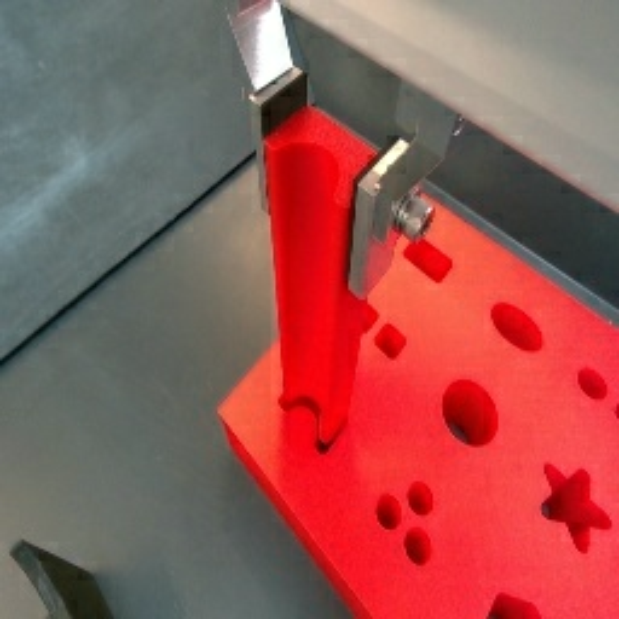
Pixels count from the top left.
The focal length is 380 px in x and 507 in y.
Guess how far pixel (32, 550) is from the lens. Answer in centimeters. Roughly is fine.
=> 19 cm
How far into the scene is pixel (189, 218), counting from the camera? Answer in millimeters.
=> 395 mm
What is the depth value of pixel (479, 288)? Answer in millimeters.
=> 286 mm
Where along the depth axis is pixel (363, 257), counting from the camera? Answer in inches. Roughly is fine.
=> 4 in
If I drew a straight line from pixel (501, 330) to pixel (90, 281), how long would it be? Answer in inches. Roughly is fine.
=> 14 in
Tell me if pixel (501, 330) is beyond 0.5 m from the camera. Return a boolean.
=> false
